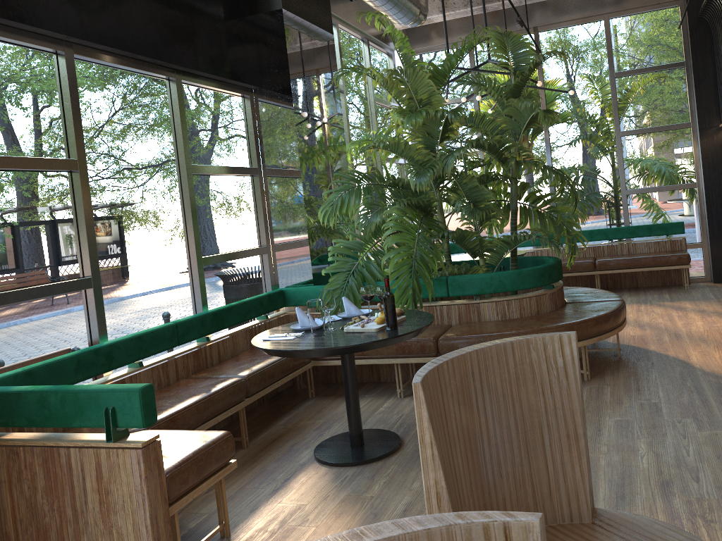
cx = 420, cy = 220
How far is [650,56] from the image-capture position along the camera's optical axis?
335 inches

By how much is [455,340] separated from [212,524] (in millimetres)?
2030

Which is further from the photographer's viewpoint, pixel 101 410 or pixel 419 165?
pixel 419 165

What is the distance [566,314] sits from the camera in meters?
4.86

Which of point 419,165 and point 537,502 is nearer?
point 537,502

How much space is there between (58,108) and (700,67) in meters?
7.40

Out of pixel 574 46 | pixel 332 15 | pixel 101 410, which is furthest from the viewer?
pixel 574 46

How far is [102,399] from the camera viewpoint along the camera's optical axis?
2.50m

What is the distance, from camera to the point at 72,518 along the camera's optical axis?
100 inches

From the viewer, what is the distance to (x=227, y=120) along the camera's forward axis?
17.3ft

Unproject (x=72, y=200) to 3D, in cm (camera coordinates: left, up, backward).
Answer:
(206, 12, -370)

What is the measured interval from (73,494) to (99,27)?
2701mm

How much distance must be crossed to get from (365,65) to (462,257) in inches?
115

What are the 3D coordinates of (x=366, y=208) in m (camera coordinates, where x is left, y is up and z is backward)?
(0.46, 0.10, -5.27)

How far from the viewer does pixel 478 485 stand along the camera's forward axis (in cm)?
128

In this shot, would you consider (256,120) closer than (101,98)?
No

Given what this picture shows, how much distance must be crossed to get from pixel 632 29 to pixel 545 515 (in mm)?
8336

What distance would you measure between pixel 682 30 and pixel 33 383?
8210mm

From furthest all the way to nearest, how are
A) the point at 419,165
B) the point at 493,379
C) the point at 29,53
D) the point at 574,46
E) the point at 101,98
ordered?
the point at 574,46 → the point at 419,165 → the point at 101,98 → the point at 29,53 → the point at 493,379

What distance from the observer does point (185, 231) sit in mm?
4629

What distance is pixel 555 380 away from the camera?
54.4 inches

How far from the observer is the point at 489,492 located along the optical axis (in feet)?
4.28

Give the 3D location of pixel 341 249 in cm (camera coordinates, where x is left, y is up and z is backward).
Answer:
(66, -24, -526)
